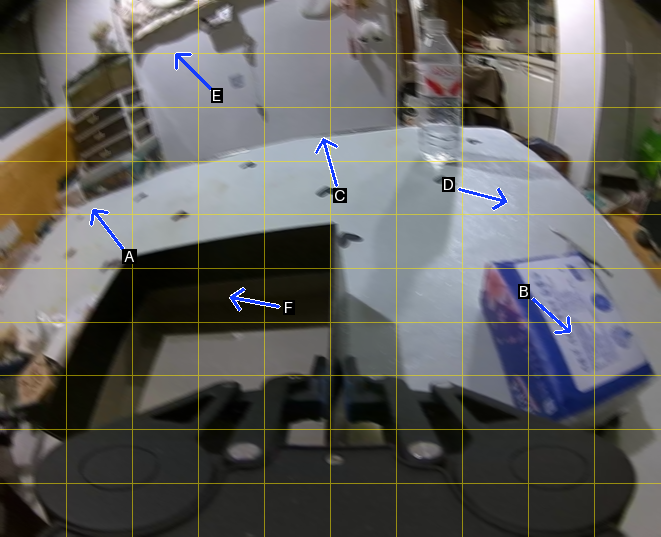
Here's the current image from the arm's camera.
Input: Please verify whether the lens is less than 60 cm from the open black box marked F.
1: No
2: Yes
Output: 2: Yes
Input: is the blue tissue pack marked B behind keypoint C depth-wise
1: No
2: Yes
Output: 1: No
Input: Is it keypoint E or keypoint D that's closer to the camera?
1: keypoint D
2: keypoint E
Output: 1: keypoint D
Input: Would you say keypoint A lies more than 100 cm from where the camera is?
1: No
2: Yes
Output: 1: No
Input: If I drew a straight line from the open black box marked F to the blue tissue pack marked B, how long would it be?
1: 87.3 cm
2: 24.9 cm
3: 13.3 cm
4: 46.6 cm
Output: 2: 24.9 cm
